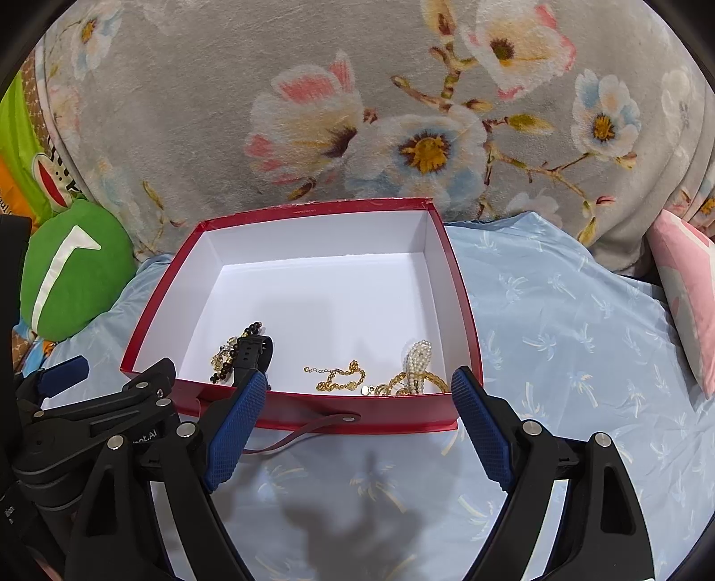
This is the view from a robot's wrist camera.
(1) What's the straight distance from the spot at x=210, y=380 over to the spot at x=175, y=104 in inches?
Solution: 15.4 inches.
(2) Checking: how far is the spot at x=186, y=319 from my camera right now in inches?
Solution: 12.4 inches.
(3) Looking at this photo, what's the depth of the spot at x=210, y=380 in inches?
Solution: 11.0 inches.
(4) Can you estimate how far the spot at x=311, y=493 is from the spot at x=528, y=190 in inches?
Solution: 19.8 inches.
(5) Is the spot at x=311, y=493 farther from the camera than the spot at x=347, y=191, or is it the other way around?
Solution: The spot at x=347, y=191.
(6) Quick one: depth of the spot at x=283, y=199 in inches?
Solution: 16.4 inches.
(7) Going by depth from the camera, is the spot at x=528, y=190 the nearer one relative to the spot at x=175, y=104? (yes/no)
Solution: No.
